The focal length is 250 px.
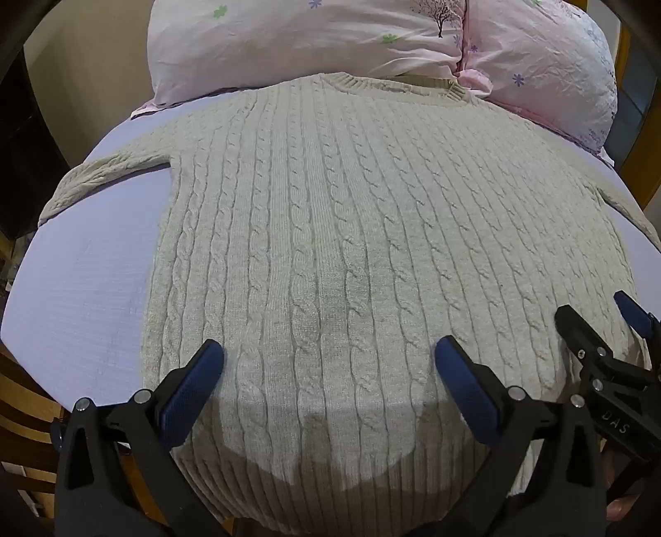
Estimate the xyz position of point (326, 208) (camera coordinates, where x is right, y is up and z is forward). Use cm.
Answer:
(0.0, 3.3, 14.3)

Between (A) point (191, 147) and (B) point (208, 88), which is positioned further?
(B) point (208, 88)

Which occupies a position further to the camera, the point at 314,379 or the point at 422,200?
the point at 422,200

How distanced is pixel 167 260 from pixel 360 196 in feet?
0.402

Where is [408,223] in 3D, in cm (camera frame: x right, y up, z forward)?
(4.6, 2.4, 13.6)

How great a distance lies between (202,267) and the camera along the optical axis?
0.127 m

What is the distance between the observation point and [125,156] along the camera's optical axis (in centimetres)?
20.4

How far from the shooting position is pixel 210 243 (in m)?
0.134

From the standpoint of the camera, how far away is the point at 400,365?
10.0 cm

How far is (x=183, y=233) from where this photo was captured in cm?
13.9

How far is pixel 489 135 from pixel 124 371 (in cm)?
35.3

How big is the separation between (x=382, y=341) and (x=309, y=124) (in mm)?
183

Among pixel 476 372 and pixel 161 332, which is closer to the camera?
pixel 476 372

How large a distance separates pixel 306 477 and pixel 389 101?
31.0 cm

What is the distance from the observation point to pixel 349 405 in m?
0.092

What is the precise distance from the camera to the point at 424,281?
11.9 centimetres

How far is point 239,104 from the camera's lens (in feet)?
0.764
